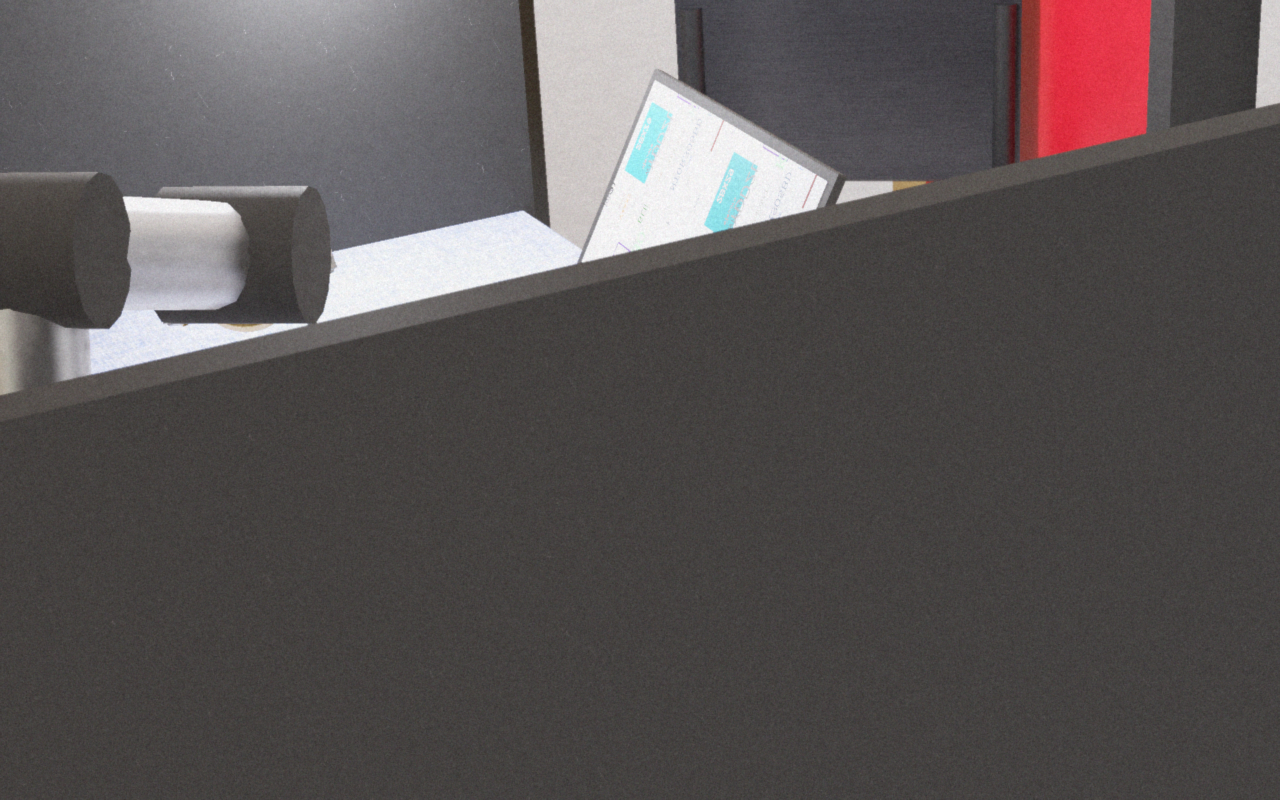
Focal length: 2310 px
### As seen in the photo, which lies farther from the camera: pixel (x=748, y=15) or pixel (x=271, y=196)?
Probably pixel (x=748, y=15).

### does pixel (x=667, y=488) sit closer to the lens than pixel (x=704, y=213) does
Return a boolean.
true

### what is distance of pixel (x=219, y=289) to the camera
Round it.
It's 1.4 meters away.

